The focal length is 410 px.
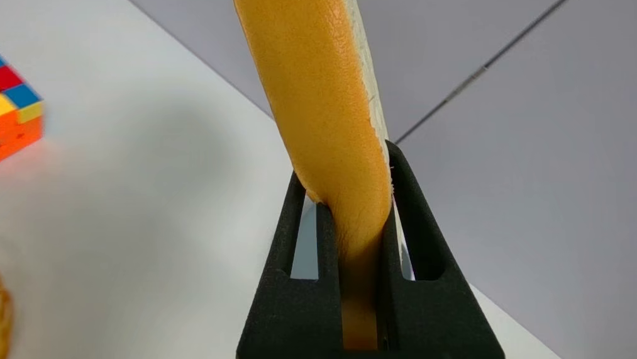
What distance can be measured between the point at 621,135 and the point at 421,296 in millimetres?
338

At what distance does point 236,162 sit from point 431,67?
0.700 ft

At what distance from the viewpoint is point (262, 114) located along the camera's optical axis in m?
0.480

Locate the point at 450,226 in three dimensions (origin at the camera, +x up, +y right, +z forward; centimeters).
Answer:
(-5.3, 15.0, 46.8)

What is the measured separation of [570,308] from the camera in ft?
1.540

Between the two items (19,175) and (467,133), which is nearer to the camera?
(19,175)

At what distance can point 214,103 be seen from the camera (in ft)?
1.483

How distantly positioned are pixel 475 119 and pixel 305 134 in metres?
0.323

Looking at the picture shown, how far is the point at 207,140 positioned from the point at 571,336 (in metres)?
0.483

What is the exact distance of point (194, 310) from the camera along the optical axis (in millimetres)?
331

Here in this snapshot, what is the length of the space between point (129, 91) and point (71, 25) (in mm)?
96

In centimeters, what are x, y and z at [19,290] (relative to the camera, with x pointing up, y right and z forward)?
(-7.7, -20.8, 27.8)

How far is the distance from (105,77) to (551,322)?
57.1 cm

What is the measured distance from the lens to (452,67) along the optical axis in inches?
13.81

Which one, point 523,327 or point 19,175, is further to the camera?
point 523,327

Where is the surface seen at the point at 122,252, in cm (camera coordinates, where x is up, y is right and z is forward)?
(-5.8, -15.8, 32.5)

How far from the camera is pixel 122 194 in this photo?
0.348m

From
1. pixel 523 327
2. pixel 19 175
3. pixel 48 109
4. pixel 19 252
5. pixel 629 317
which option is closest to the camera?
pixel 19 252

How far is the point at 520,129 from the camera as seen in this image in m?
0.360

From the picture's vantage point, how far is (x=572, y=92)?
0.323m

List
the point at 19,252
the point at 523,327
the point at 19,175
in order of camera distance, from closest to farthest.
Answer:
the point at 19,252 < the point at 19,175 < the point at 523,327

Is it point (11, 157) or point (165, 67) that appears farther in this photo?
point (165, 67)

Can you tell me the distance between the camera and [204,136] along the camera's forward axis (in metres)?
0.421
